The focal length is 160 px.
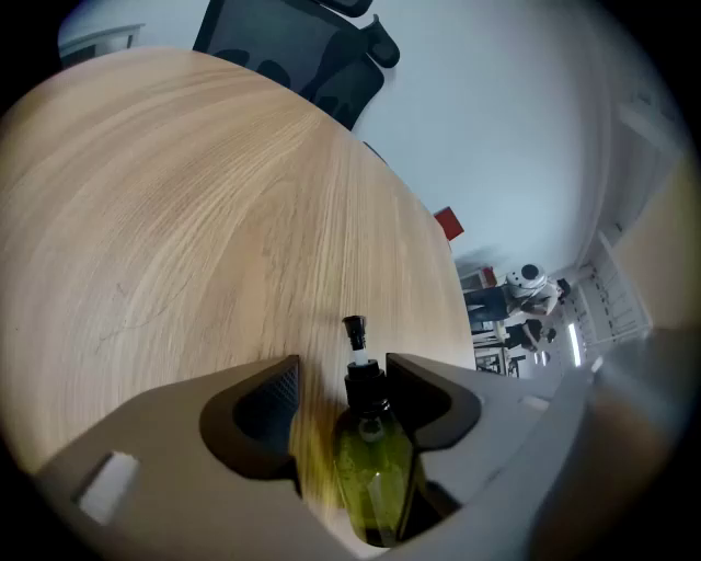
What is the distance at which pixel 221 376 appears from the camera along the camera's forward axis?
0.053m

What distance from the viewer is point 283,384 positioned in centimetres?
7.0

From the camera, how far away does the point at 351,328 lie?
0.316 ft

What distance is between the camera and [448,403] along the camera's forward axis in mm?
42

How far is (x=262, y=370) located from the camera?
2.56 inches

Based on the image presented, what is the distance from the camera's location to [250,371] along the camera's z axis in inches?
2.42

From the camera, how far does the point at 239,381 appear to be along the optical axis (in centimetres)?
5.1
